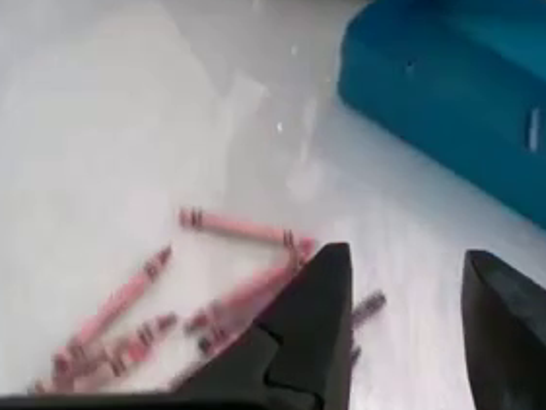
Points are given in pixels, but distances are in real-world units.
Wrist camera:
Operator: distance from the point at (389, 65) to the point at (203, 309)?
Robot: It's about 0.22 meters.
Operator: Between the point at (521, 214) and the point at (381, 409), how far is it?
Robot: Estimated: 0.20 meters.
Operator: What's farther from the viewpoint: the point at (203, 309) or the point at (521, 214)?
Robot: The more distant is the point at (521, 214).
Operator: Give the range difference of the point at (212, 183) relative to the point at (381, 409).
Robot: Just about 0.08 meters.
Operator: Quick one: depth of the point at (191, 146)?
Robot: 0.46 meters, roughly.
